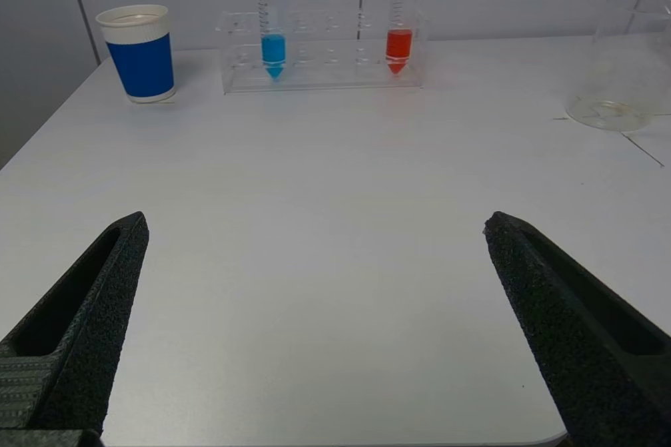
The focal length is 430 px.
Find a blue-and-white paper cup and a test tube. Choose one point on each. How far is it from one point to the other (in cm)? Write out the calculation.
Blue-and-white paper cup: at (134, 25), depth ≈ 45.6 cm
Test tube: at (400, 34), depth ≈ 50.2 cm
Offset across the image ≈ 29.7 cm
Depth offset = 50.2 - 45.6 = 4.6 cm
Distance = sqrt(offset across the image^2 + depth offset^2) = sqrt(29.7^2 + 4.6^2) = 30.1 cm
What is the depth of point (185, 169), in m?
0.403
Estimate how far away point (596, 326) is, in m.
0.079
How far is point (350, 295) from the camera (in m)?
0.279
